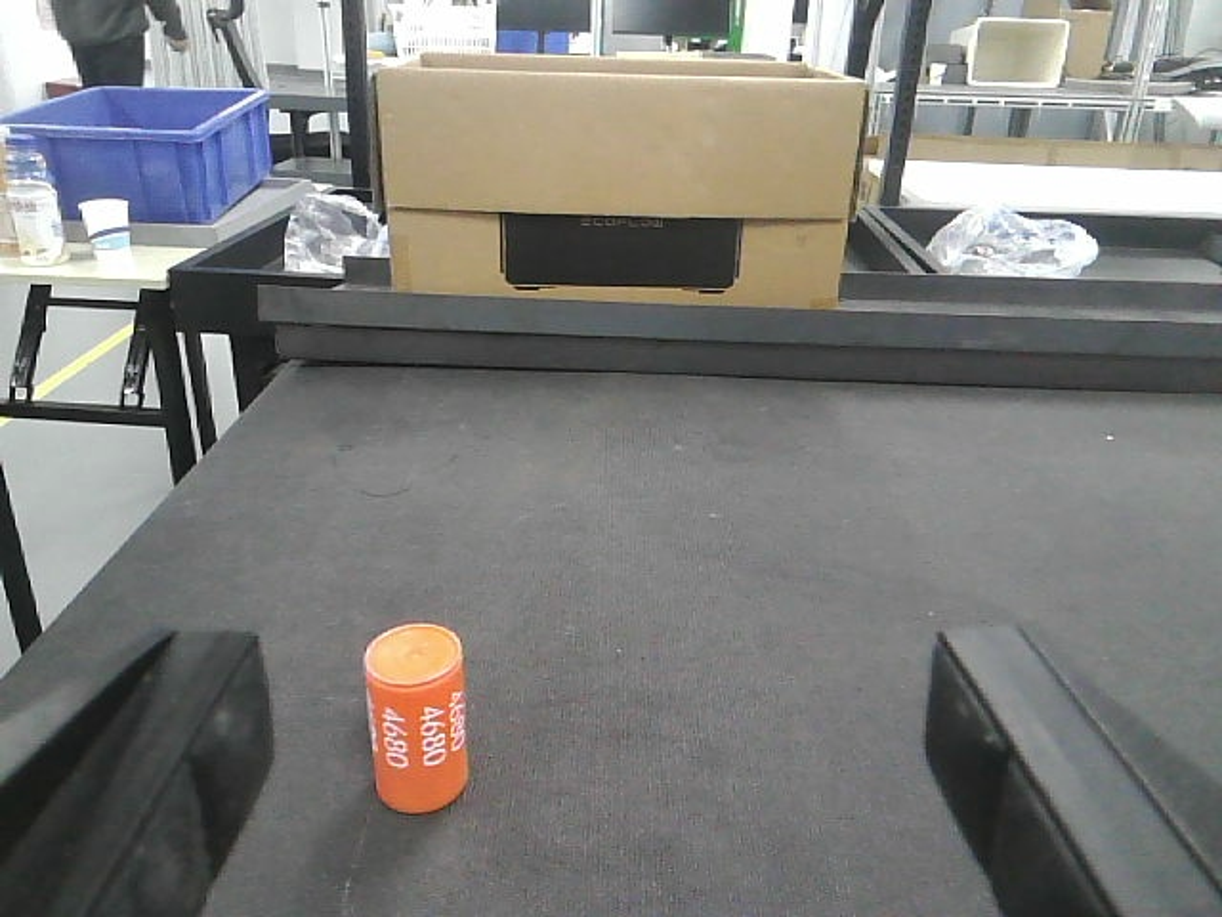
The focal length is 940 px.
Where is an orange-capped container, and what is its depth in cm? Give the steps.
Location: (413, 660)
Endpoints: (411, 623), (424, 812)
Size in the image = √((424 − 411)² + (812 − 623)²) = 189 px
Physical size ≈ 9.0 cm
Distance from the camera = focal length × physical size ÷ size in the image = 940 × 9.0 ÷ 189 = 44.8 cm
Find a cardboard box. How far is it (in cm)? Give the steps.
Location: (558, 176)
Endpoints: (383, 172), (855, 185)
Size in the image = √((855 − 383)² + (185 − 172)²) = 472 px
Physical size ≈ 45.9 cm
Distance from the camera = focal length × physical size ÷ size in the image = 940 × 45.9 ÷ 472 = 91.4 cm
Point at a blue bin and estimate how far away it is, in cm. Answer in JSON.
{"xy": [184, 153], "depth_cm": 150.2}
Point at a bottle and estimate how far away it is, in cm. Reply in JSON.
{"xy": [31, 195], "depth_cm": 136.4}
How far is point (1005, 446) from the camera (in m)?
0.86
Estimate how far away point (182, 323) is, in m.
1.39
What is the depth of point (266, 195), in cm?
180.2
